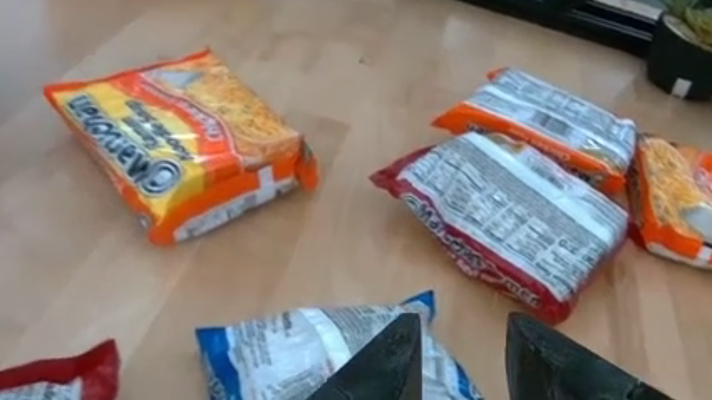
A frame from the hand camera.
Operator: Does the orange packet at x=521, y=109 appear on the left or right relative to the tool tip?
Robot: right
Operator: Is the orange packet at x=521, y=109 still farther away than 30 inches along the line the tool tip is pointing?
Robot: no
